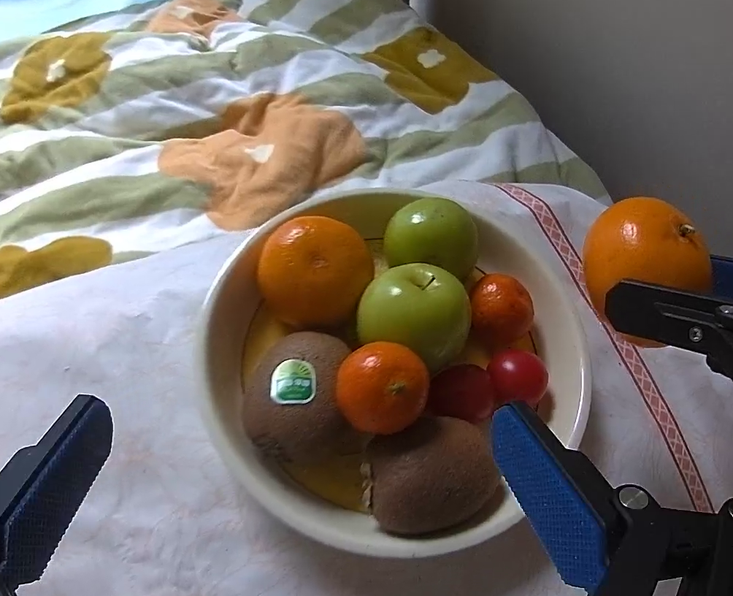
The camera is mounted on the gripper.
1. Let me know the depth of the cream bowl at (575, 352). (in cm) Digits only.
22.0
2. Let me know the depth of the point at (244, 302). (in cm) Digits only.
22.8
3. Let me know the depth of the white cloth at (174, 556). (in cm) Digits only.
17.2
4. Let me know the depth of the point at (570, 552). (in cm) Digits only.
7.3
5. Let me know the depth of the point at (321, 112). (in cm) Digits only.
59.8
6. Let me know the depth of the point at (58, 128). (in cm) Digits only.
56.1
